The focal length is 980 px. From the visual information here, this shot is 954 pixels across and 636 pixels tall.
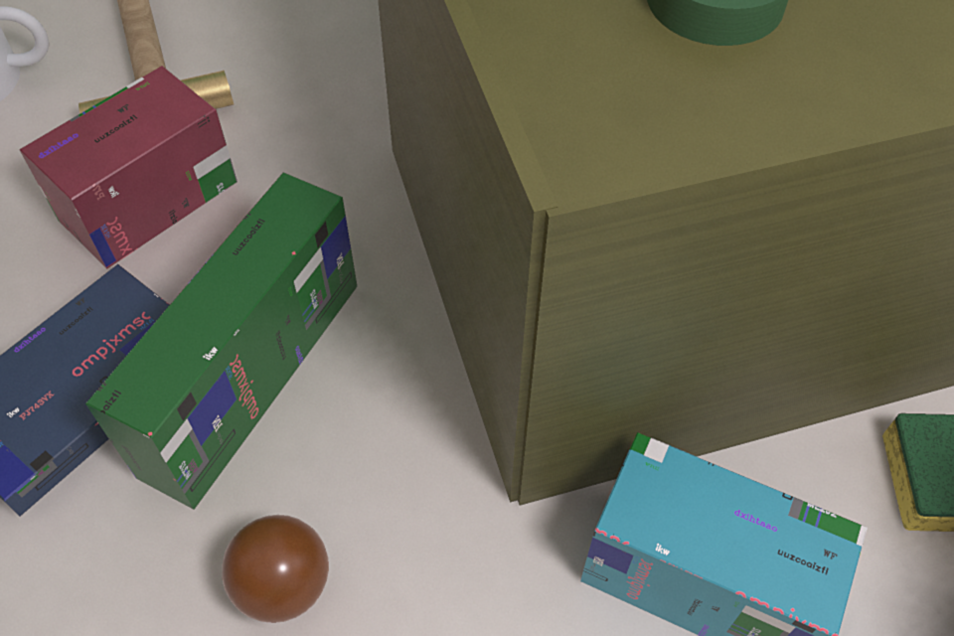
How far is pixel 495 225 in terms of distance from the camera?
17.05 inches

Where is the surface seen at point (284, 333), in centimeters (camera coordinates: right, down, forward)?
(-11.7, 0.9, 59.3)

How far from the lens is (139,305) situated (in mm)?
630

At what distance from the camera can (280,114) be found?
0.76 meters

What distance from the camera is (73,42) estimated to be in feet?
2.64

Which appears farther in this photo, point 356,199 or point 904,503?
point 356,199

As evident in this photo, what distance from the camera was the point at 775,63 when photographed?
406 millimetres

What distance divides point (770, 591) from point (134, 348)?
13.85 inches

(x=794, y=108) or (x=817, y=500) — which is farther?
(x=817, y=500)

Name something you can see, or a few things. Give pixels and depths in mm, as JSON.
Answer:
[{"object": "box", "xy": [132, 165], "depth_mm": 635}]

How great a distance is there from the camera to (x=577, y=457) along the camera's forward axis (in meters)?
0.55

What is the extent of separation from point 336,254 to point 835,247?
1.004 feet

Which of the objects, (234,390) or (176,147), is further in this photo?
(176,147)

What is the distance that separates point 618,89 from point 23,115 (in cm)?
55.0

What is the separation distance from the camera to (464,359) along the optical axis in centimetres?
62.6

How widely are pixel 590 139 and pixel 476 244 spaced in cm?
12.2

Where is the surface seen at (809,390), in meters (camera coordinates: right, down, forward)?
(0.192, 0.042, 0.564)

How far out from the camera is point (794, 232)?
0.42 metres
